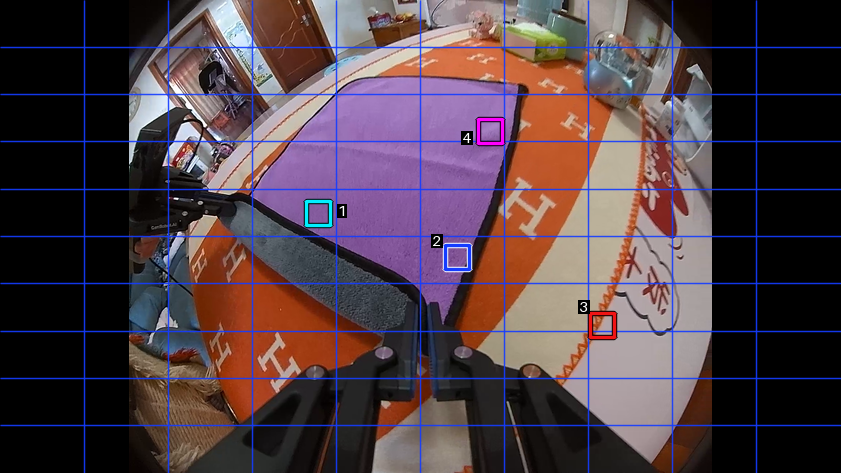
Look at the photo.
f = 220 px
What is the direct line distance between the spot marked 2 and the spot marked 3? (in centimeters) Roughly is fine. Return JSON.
{"answer_cm": 14}
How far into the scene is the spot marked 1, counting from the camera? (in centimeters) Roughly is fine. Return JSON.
{"answer_cm": 20}
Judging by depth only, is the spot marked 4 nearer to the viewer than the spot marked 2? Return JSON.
{"answer": false}
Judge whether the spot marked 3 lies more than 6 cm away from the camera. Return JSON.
{"answer": true}
